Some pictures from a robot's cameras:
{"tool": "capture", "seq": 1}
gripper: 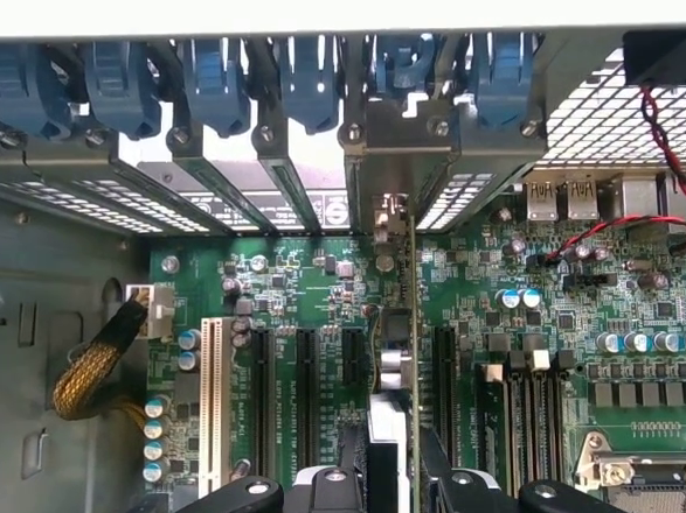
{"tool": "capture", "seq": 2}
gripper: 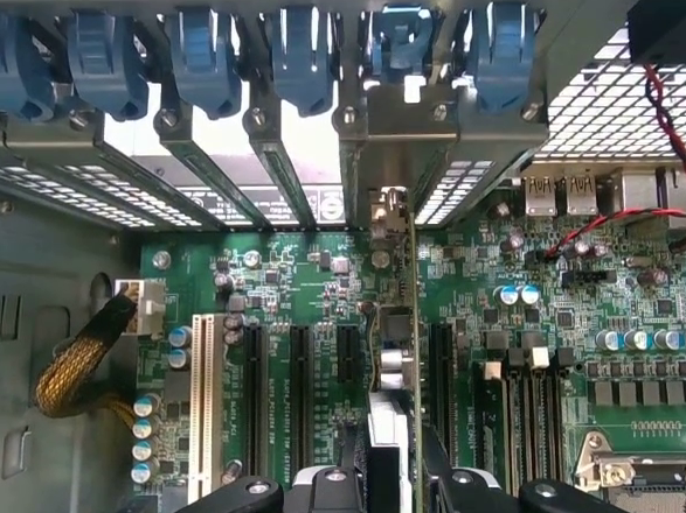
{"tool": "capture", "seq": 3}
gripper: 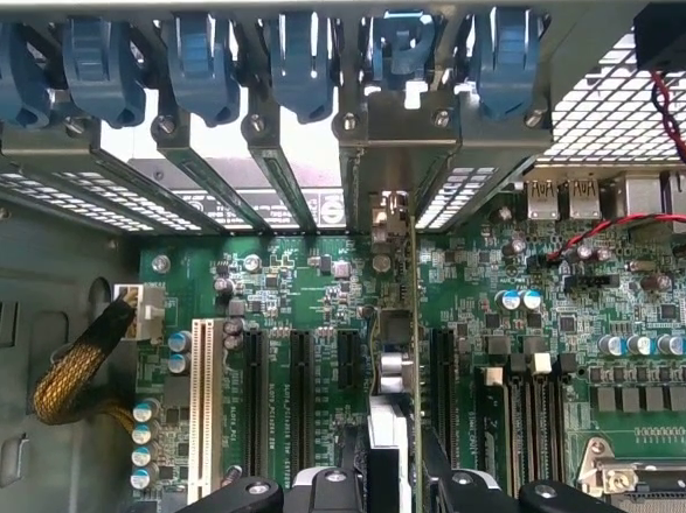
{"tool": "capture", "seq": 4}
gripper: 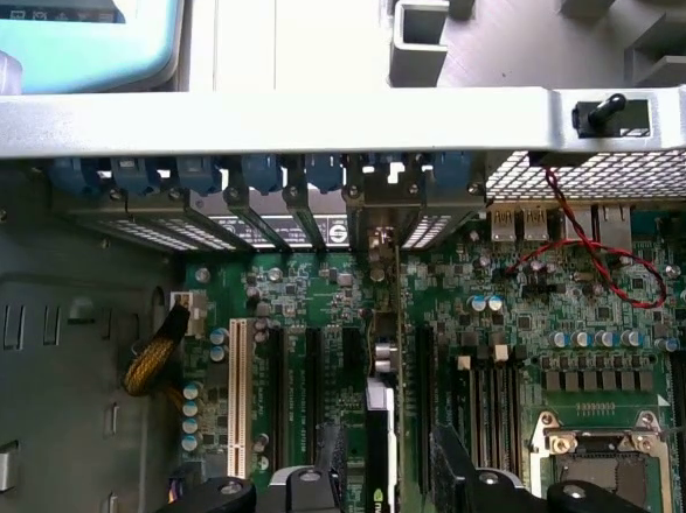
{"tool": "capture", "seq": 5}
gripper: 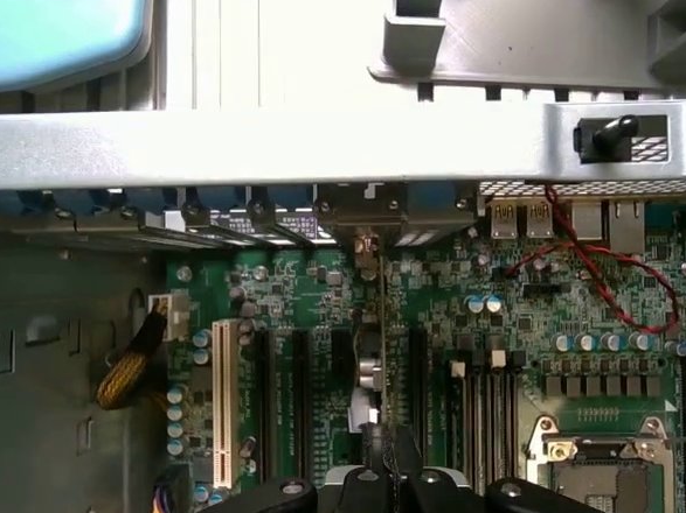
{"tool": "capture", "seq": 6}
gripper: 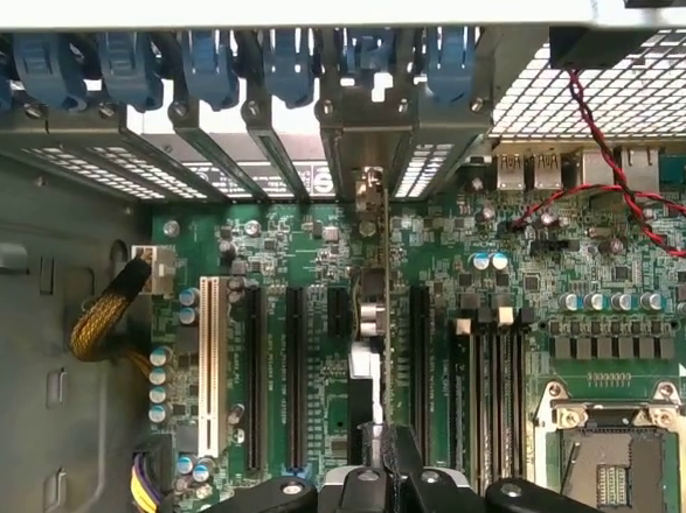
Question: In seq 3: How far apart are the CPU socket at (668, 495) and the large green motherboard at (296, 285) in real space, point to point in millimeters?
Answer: 185

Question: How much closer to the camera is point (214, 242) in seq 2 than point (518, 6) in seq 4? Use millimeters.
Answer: 82

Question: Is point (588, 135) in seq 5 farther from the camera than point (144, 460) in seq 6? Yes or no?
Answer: no

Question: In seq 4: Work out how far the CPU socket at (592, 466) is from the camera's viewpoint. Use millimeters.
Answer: 245

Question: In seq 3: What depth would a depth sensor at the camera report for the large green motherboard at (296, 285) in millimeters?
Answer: 209

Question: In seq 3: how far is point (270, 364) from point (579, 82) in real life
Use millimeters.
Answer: 158

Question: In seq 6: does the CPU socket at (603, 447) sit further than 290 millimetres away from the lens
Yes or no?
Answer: no

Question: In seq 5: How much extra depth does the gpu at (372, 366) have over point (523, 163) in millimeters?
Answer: 90

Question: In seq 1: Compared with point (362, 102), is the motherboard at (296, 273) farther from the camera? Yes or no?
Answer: yes

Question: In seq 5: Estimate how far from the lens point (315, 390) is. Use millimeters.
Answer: 247

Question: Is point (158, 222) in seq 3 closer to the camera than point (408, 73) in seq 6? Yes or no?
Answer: no

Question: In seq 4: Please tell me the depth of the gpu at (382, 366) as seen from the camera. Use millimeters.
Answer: 201

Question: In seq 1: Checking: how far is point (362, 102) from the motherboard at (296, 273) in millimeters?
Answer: 120

